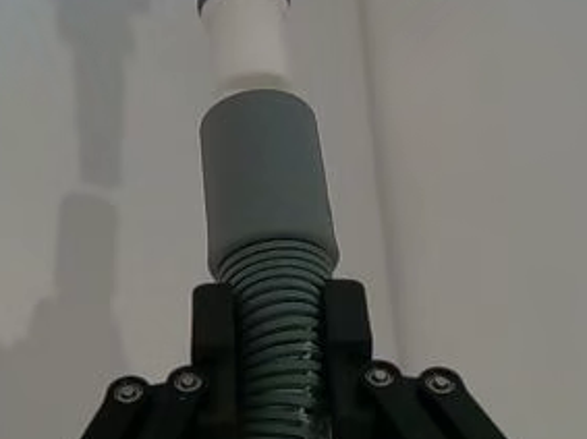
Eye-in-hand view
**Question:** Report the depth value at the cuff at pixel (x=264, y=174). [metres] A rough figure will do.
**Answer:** 0.18 metres.

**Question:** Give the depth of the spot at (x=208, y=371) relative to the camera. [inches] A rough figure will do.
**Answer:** 6 inches.

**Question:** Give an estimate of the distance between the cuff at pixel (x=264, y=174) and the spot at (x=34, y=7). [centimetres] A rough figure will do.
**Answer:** 24 centimetres.

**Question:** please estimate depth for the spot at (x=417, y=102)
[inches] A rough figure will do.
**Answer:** 24 inches.

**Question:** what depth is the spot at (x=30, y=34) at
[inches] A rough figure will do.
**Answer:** 14 inches.

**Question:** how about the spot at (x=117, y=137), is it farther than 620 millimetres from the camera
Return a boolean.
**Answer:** False

